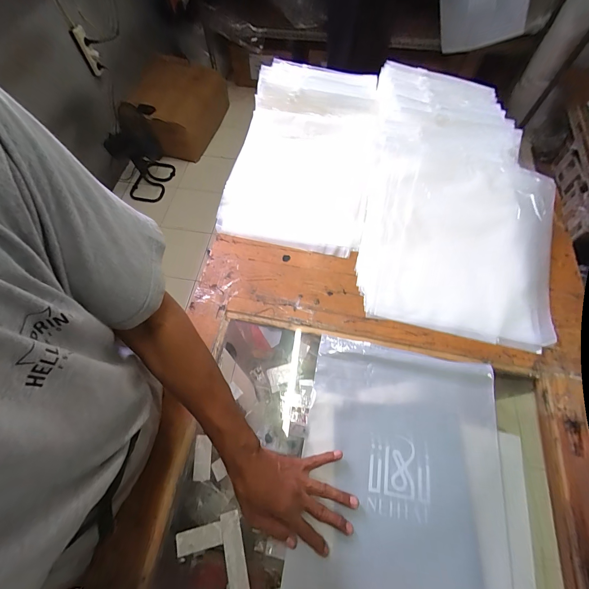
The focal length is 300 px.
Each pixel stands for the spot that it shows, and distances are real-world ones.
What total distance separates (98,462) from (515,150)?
986 millimetres

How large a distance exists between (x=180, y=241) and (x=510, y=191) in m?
1.49

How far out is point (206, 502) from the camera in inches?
17.45

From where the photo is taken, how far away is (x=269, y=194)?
3.043ft

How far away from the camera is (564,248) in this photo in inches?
25.55

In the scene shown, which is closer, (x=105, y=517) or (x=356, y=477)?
(x=105, y=517)

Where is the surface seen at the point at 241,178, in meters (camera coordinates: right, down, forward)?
(-0.165, -0.361, 0.935)

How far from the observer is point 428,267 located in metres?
0.60

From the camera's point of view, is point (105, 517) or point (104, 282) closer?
point (104, 282)

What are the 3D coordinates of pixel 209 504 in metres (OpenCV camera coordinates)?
(-0.126, 0.310, 0.442)

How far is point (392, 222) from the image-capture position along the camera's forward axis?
657 millimetres

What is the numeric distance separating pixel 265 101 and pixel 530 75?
223.0 cm

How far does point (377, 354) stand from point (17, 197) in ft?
1.64

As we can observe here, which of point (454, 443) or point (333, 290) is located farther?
point (333, 290)

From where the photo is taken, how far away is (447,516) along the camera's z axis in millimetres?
435

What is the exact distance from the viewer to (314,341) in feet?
2.94

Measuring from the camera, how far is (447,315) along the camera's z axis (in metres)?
0.57

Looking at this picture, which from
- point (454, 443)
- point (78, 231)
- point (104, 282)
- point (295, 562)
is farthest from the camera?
point (454, 443)

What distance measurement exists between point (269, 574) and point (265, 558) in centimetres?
1.8

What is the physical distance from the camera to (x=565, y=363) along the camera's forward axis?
54.2cm

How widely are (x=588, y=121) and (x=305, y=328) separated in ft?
7.02

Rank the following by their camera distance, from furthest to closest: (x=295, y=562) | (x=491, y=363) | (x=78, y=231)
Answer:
(x=491, y=363) → (x=295, y=562) → (x=78, y=231)

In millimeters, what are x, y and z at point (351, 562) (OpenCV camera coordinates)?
(78, 364, 407)
